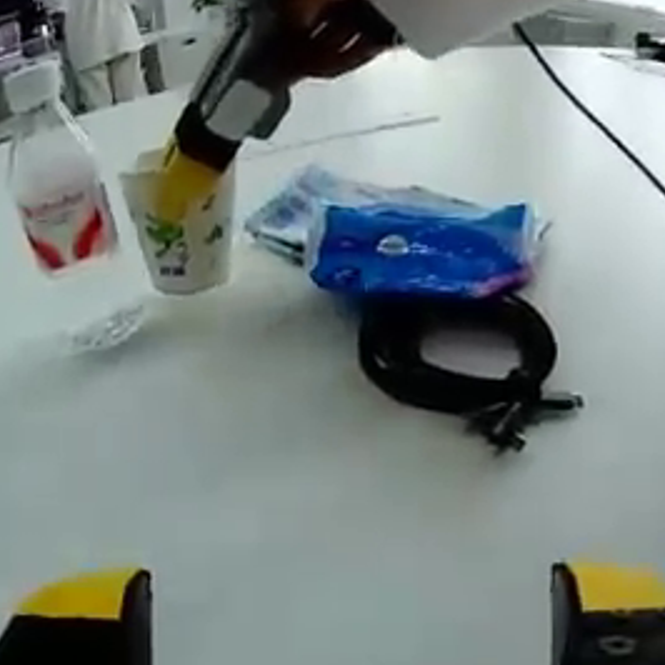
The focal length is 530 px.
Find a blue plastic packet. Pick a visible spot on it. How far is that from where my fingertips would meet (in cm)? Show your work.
Where the fingertips would meet: pixel (343, 542), depth ≈ 12.4 cm
Blue plastic packet: pixel (368, 248), depth ≈ 32.1 cm
Forward = object depth - fingertip depth = 32.1 - 12.4 = 19.7 cm
Right of the fingertips ≈ 1.2 cm
Down from the fingertips ≈ -10.6 cm
Total distance = √(forward² + right² + down²) = √(19.7² + 1.2² + (-10.6)²) = 22.4 cm
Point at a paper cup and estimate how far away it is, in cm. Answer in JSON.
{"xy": [183, 253], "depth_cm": 29.4}
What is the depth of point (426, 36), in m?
0.214
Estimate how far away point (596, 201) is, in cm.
44.1
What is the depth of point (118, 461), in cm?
23.9
